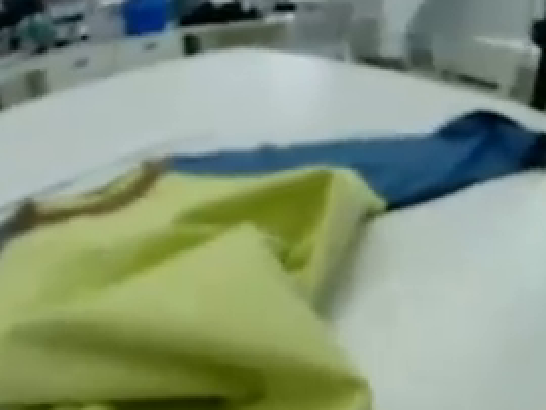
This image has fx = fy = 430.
Camera distance of point (7, 192) (meters)? Reply in plain English.
Answer:
That's 0.366 m.
what depth is point (140, 53) at
Answer in meters. Reply in plain English.
Answer:
It's roughly 2.176 m from the lens.
How far back from the lens is point (108, 398) (meters)? Reply in plain English.
Answer:
It's about 0.134 m away.
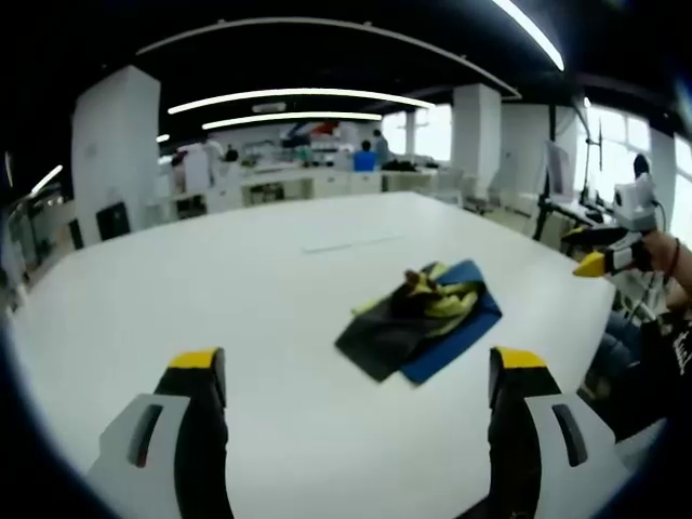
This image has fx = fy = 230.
Camera distance of point (209, 174) (meters)? Reply in plain English.
Answer:
That's 1.867 m.
what depth is point (274, 148) at
Answer in meters. Reply in plain English.
Answer:
It's roughly 5.692 m from the lens.
How far back from the lens is point (243, 403) (meters)? Reply in plain English.
Answer:
It's about 0.197 m away.
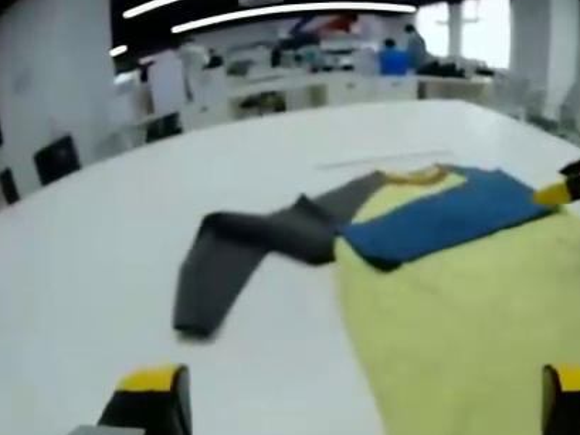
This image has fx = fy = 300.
Camera distance of point (244, 265) (meters)? Reply in plain English.
Answer:
That's 0.321 m.
what depth is point (366, 10) at
Answer in meters. Reply in plain English.
Answer:
It's roughly 5.222 m from the lens.
How far back from the lens is point (548, 210) (meters)? Reply in plain English.
Answer:
It's about 0.304 m away.
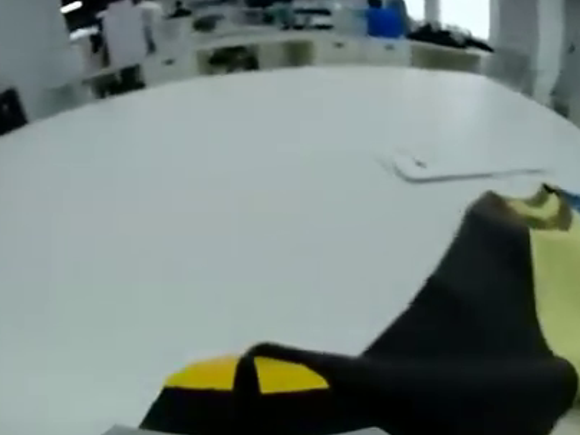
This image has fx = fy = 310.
Camera distance of point (241, 99) (meters)? Reply in plain English.
Answer:
That's 0.517 m.
what depth is point (272, 10) at
Answer in meters. Reply in plain English.
Answer:
It's roughly 4.510 m from the lens.
How far back from the lens is point (210, 157) (meters)? Reply in plain English.
Answer:
It's about 0.333 m away.
